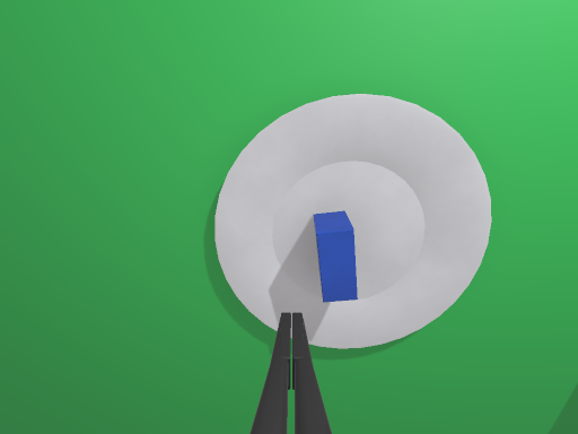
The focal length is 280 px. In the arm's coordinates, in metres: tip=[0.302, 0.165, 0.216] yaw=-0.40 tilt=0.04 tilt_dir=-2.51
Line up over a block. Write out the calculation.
Block: pixel (335, 255)
Where the gripper would land: (294, 242)
Gap right in the picture ≈ 0.035 m
Gap up in the picture ≈ 0.010 m, after correcting for the viewing angle (in raw pixels, the point is below the landing spot)
Picture right, in the arm's axes = (cos(yaw), sin(yaw)) = (cos(-0.40), sin(-0.40)) = (0.921, -0.389)
Picture up, in the arm's axes = (-sin(yaw), cos(yaw)) = (0.389, 0.921)
Move = gap right × picture right + gap up × picture up = 0.035 × (0.921, -0.389) + 0.010 × (0.389, 0.921) = (0.036, -0.004) m
Target = tip + move = (0.302, 0.165) + (0.036, -0.004) = (0.338, 0.161) m
Length of the move = √(0.036² + (-0.004)²) = 0.036 m
Lined up before moving (within 0.02 m)? 0.036 ≥ 0.02, so no
